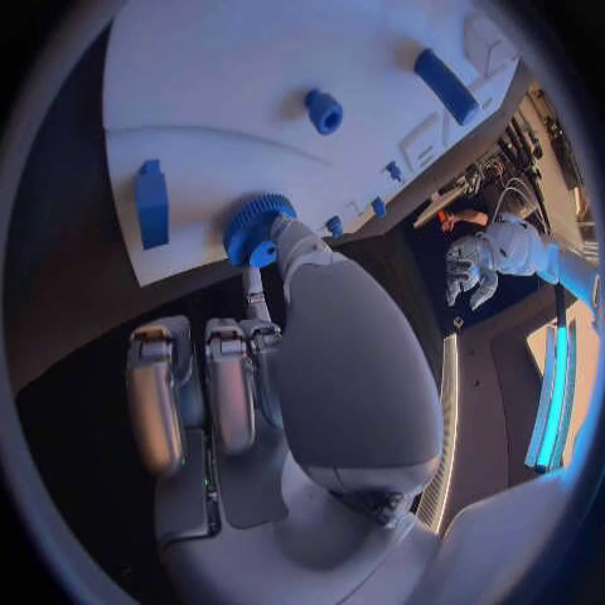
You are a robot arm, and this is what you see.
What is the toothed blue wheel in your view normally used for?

Transmitting rotation between meshing parts

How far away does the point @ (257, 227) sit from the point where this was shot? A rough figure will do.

13cm

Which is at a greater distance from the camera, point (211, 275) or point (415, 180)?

Point (415, 180)

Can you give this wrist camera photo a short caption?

A robot hand reaches for a blue gear on a white board with other blue parts.

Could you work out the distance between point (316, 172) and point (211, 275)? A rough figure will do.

15cm

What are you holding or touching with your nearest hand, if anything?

A blue gear

